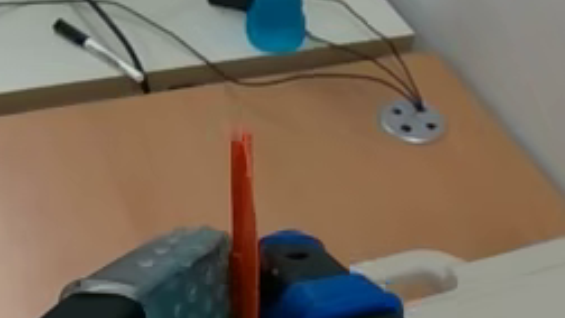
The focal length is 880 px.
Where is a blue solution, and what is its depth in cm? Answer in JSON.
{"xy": [276, 14], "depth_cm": 99.8}
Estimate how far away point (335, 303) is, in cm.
10.4
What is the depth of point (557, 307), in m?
0.50
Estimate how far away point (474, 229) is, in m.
0.87
